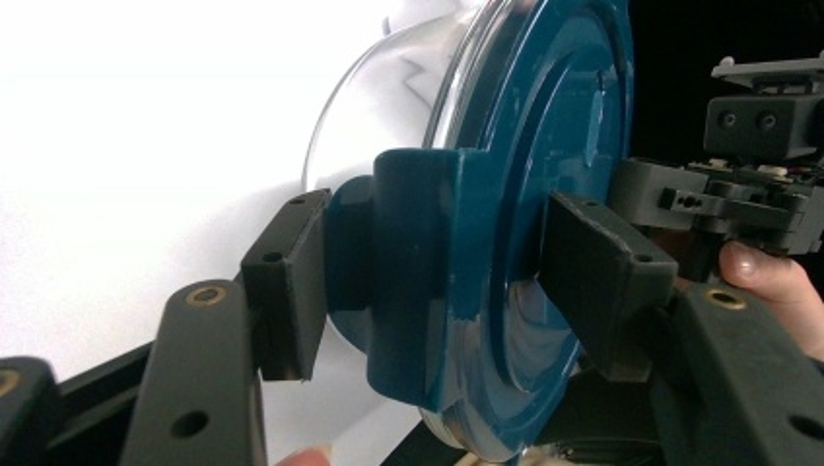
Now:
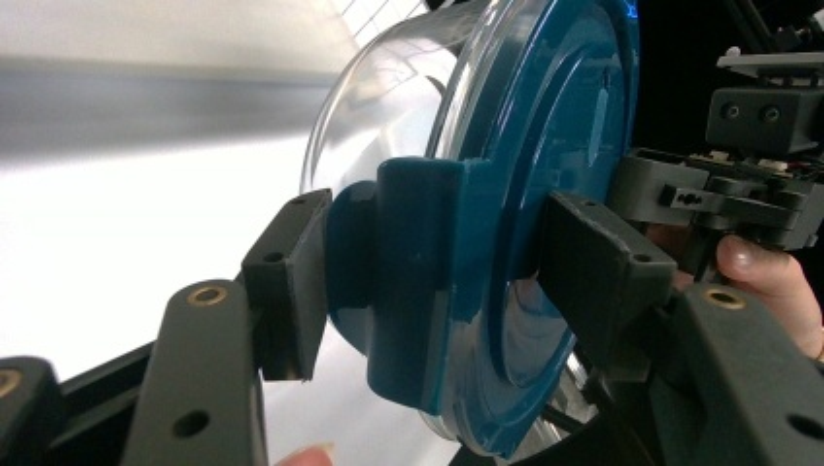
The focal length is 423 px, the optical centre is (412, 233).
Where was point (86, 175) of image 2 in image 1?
out of view
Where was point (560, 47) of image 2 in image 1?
moved
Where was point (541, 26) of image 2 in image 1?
moved
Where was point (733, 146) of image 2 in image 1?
moved
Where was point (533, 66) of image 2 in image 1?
moved
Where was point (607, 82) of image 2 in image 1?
moved
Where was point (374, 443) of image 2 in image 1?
hidden
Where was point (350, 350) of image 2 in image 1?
hidden
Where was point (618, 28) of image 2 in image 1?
moved
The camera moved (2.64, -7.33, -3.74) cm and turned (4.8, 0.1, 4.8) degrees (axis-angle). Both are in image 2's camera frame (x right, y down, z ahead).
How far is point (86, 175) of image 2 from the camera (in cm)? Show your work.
In image 1: out of view, so can't triangulate
Depth ≈ 19.8 cm
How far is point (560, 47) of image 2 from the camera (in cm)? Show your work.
In image 1: it moved, so can't triangulate
Depth ≈ 10.4 cm
